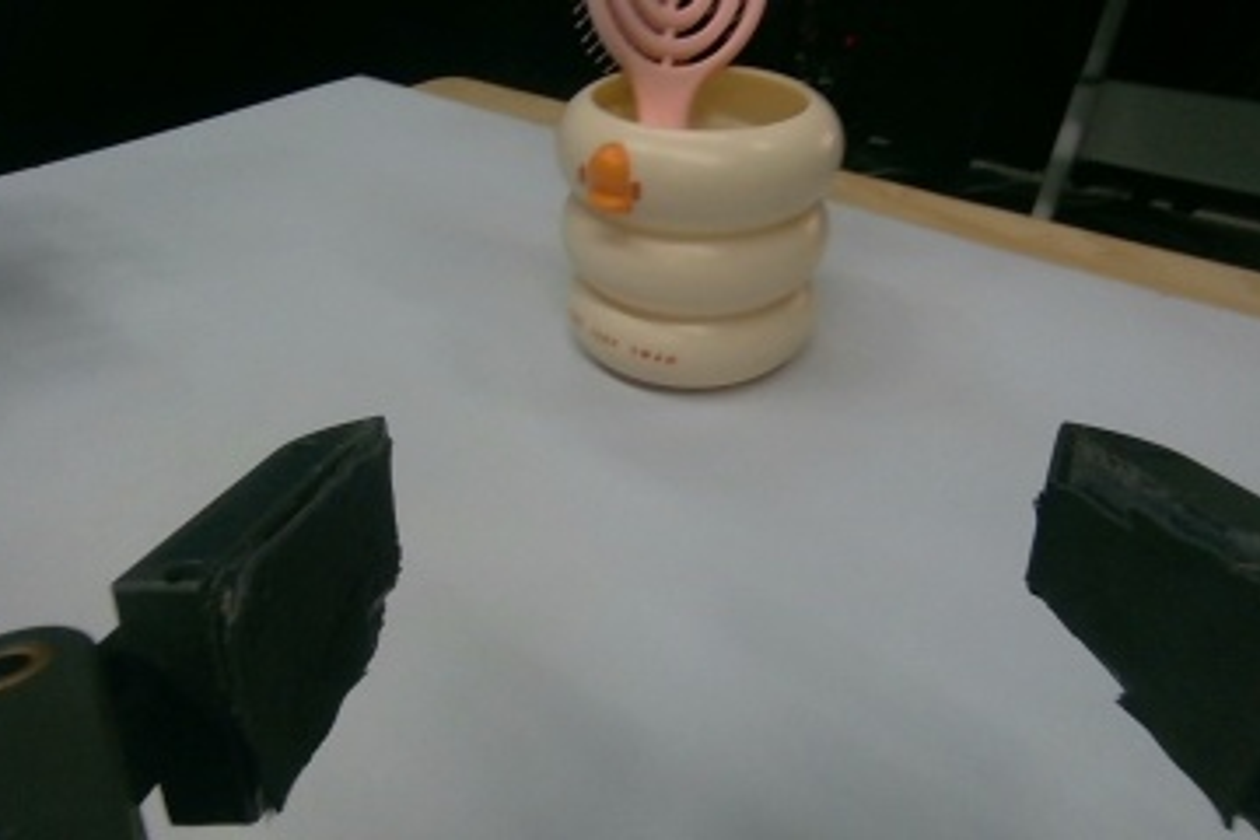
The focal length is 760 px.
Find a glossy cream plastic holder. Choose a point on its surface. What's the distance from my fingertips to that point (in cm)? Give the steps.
Where the fingertips would meet: at (696, 464), depth ≈ 11.2 cm
Glossy cream plastic holder: at (694, 211), depth ≈ 24.6 cm
Forward = object depth - fingertip depth = 24.6 - 11.2 = 13.4 cm
Right of the fingertips ≈ 1.0 cm
Down from the fingertips ≈ -7.4 cm
Total distance = sqrt(forward^2 + right^2 + down^2) = sqrt(13.4^2 + 1.0^2 + (-7.4)^2) = 15.3 cm
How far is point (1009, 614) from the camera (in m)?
0.216
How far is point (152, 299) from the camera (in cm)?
35.4
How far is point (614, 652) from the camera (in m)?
0.207
